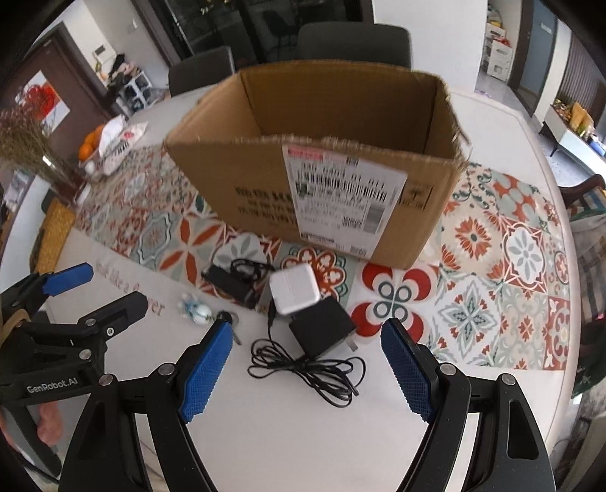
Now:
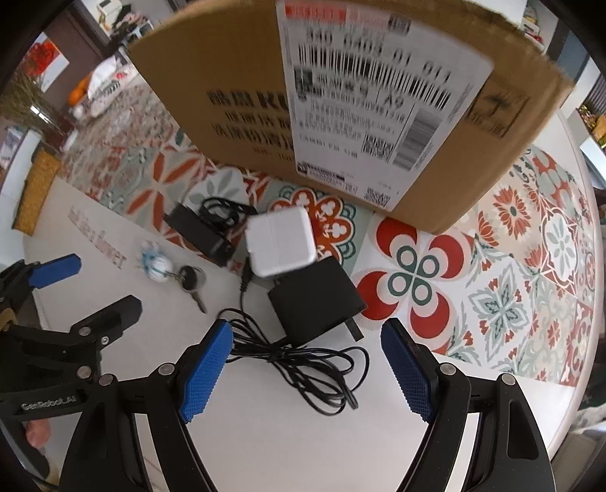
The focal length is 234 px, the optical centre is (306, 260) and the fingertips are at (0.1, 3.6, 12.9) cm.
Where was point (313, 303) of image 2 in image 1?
[321, 328]
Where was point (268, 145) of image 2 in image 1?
[279, 221]
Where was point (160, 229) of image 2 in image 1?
[195, 283]
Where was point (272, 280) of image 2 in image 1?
[290, 316]
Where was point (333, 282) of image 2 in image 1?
[334, 314]
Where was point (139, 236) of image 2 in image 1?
[177, 289]
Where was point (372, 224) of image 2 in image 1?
[358, 269]
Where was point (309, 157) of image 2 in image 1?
[308, 229]
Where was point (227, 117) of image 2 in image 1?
[249, 203]
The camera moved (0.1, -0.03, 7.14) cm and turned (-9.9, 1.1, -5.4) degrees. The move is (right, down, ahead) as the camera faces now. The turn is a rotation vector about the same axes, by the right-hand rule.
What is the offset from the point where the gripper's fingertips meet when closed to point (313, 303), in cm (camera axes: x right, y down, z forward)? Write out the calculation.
In image 1: (321, 328)
Lens distortion: too large to triangulate
Estimated depth: about 13.8 cm
Right of the camera = (x - centre x) * depth / focal length = (313 - 306) * 13.8 / 234 = 0.4 cm
Down from the camera = (y - centre y) * depth / focal length = (303 - 260) * 13.8 / 234 = 2.5 cm
Offset = (right, down, depth) - fingertips = (0.4, 2.5, 13.8) - (0.1, 3.6, 12.9) = (0.3, -1.1, 0.9) cm
Is that point where the fingertips would close? maybe
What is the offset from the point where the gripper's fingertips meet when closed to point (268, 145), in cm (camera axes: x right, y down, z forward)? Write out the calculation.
In image 1: (279, 221)
Lens distortion: too large to triangulate
Estimated depth: about 14.4 cm
Right of the camera: about -2.6 cm
Down from the camera: about -7.9 cm
Offset = (right, down, depth) - fingertips = (-2.6, -7.9, 14.4) - (0.1, 3.6, 12.9) = (-2.7, -11.5, 1.5) cm
Is that point where the fingertips would close? no
